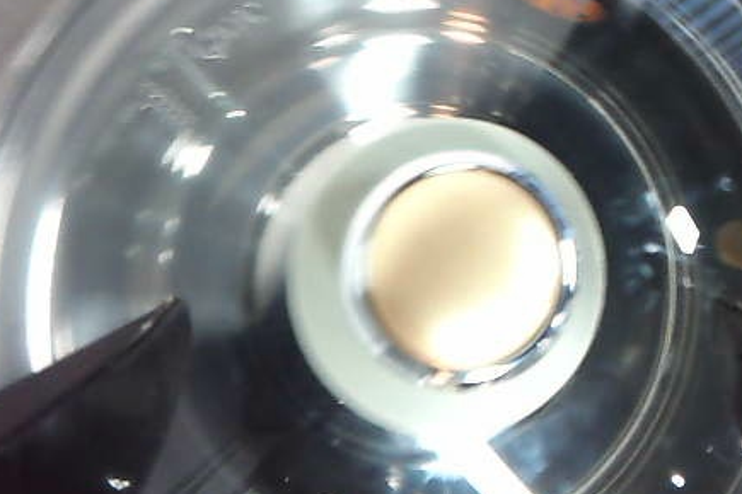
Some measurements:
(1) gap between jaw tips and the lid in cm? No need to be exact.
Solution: roughly 5 centimetres
